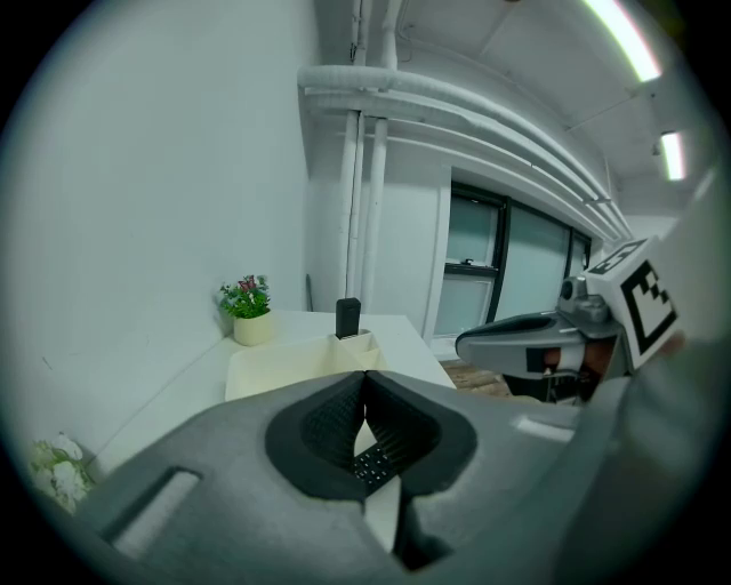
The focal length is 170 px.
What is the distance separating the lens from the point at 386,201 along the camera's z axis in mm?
1214

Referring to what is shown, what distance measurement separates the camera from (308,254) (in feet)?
4.201

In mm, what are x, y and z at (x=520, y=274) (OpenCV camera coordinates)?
(2001, -188, 1766)

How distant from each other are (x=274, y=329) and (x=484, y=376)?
1.812 meters

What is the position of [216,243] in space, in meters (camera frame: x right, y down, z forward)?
(-0.405, -0.125, 0.378)

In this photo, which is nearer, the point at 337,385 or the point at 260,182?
the point at 337,385

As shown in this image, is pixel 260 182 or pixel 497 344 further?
pixel 260 182

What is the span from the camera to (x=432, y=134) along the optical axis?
1052mm

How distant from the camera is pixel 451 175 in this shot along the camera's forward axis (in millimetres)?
1359

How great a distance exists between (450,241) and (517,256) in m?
0.990

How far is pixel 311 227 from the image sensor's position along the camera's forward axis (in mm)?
1229

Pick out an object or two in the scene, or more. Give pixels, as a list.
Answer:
- keypad (371, 464)

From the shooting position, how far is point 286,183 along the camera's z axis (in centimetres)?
77.1

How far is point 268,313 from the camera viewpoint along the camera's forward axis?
45.5 cm

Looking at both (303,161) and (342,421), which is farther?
(303,161)

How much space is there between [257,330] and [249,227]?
373 millimetres

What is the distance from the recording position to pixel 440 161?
116.1 cm

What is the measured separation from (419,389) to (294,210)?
1109 mm
